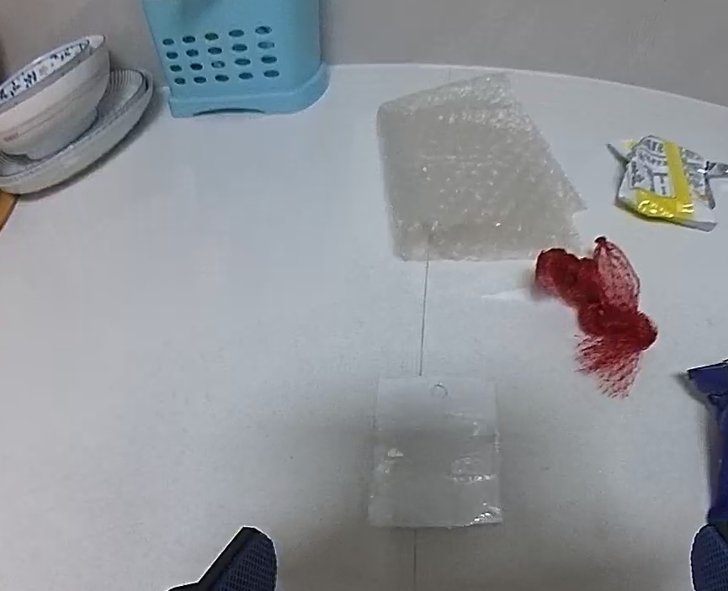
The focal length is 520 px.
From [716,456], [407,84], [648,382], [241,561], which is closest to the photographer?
[241,561]

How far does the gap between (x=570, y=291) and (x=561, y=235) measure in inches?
2.36

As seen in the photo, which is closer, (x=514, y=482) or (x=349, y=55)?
(x=514, y=482)

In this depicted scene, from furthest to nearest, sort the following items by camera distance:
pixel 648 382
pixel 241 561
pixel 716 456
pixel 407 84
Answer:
1. pixel 407 84
2. pixel 648 382
3. pixel 716 456
4. pixel 241 561

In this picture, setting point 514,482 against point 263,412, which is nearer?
point 514,482

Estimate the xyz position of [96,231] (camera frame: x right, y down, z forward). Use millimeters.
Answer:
(-217, -59, 378)

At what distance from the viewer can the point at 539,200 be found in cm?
33.8

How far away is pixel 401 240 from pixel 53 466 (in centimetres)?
25.2

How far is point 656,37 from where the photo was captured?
0.406 metres

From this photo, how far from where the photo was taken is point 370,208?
348 mm

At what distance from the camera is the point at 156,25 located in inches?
15.68

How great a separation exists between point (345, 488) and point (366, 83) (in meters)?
0.381

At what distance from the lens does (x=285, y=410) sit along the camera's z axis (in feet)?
0.838

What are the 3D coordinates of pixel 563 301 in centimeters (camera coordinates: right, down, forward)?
(11.3, 0.1, 28.1)

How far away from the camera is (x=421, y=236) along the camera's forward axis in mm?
324

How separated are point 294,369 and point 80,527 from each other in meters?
0.148

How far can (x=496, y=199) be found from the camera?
34.1 centimetres

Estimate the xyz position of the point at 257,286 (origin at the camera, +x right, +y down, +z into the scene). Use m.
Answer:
(-0.065, -0.007, 0.313)

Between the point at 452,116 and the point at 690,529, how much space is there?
35.4 cm

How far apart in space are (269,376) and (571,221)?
21.3 centimetres

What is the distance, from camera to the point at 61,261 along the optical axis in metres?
0.363

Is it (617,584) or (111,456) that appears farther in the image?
(111,456)

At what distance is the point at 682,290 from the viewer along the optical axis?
280mm
